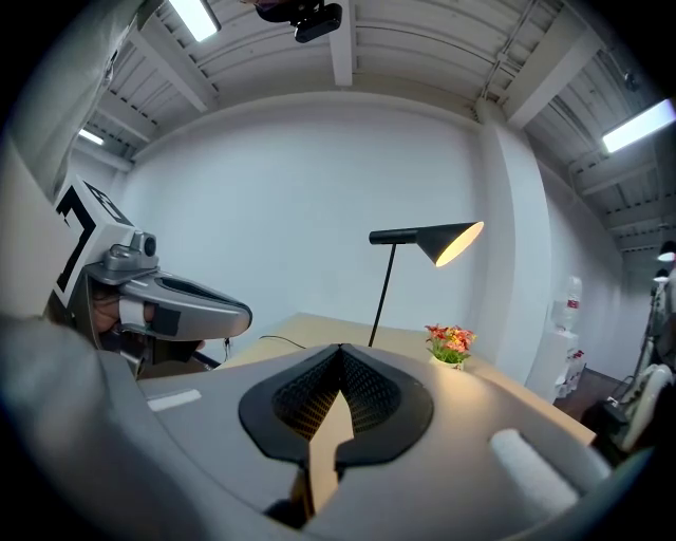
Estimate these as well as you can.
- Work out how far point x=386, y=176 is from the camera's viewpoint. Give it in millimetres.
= 981
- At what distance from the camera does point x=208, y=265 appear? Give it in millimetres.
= 1045
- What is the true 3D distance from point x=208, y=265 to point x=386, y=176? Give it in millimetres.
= 1476
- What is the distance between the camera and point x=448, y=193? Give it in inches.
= 37.2
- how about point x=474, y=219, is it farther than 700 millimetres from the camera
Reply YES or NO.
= YES
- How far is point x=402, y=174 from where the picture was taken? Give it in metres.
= 0.974
